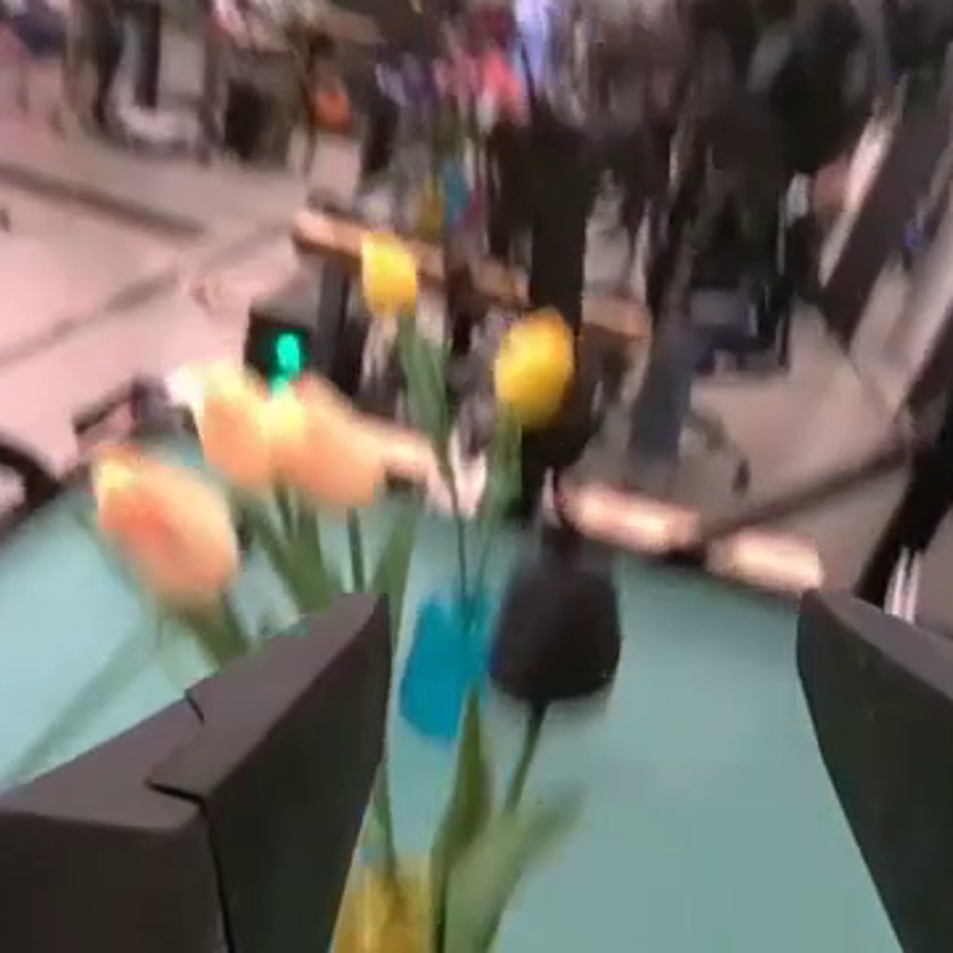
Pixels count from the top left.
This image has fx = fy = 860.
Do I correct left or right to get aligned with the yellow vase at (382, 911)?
left
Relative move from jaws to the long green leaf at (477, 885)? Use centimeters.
left by 3.3, down by 24.9, forward by 20.7
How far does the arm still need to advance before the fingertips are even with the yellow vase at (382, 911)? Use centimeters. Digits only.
19.0
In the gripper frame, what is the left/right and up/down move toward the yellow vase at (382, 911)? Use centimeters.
left by 7.4, down by 24.8
